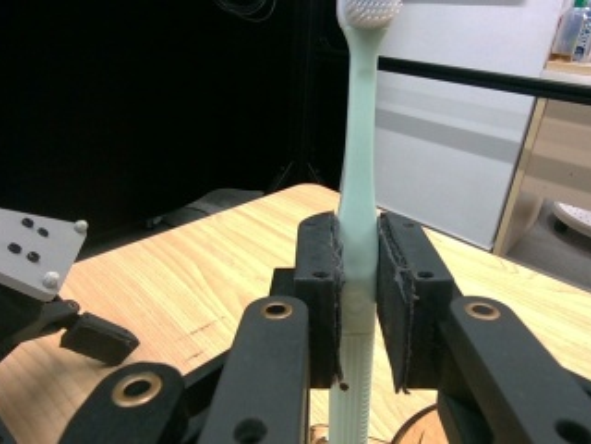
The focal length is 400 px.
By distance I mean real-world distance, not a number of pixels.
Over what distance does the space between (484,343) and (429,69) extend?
4.088ft

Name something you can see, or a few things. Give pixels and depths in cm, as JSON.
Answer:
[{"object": "pale green toothbrush", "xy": [357, 174], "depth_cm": 9.5}]

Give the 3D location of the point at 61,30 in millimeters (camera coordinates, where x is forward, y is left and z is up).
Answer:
(1101, 618, 508)

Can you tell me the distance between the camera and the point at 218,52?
1.421 metres

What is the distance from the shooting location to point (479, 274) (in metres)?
0.387

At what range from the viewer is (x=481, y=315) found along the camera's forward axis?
69 millimetres

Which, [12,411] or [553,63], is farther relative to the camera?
[553,63]

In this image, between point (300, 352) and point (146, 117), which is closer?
point (300, 352)

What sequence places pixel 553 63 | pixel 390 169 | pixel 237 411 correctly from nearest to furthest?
pixel 237 411 < pixel 553 63 < pixel 390 169

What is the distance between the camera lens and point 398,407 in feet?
0.814

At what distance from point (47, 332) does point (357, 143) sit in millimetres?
235

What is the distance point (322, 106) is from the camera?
160.7cm

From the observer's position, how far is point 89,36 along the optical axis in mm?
1148

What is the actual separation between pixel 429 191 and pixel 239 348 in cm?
161.2

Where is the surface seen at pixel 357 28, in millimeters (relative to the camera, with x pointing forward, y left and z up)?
(91, -14, 44)

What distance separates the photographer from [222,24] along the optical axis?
1.387 m

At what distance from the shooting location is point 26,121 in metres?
1.130

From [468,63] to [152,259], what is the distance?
127.7 centimetres
